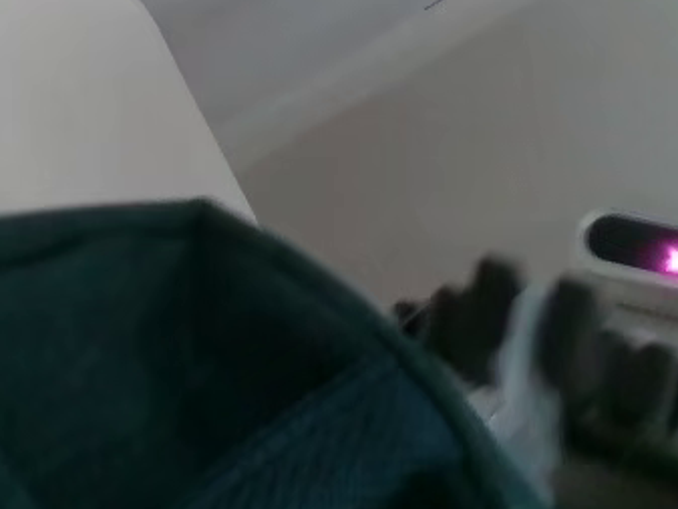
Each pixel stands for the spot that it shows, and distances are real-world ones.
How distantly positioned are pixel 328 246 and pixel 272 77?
1.275ft

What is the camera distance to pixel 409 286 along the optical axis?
1.573 metres

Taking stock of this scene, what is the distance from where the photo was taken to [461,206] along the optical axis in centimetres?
154.5

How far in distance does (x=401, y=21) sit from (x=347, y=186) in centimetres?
34.8

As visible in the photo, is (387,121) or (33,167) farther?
(387,121)

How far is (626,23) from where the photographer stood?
1.477 m

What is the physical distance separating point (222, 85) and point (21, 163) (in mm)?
597

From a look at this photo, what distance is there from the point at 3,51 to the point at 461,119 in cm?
95.4

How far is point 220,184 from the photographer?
0.833 metres

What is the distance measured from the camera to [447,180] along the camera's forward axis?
1.542 metres

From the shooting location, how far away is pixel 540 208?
1.532 m

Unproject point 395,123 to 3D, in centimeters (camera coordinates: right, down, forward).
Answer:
(7.1, -16.4, 153.8)

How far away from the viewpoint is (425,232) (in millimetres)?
1558

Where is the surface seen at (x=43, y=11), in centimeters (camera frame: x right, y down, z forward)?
(-17.3, -14.3, 70.1)

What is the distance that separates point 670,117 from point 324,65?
1.496 feet

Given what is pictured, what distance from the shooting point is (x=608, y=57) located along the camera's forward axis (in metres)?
1.487

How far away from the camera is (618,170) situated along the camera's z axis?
59.52 inches

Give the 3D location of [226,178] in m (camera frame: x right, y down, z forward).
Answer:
(-0.079, -0.053, 0.854)

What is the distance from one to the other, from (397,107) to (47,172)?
0.959 metres
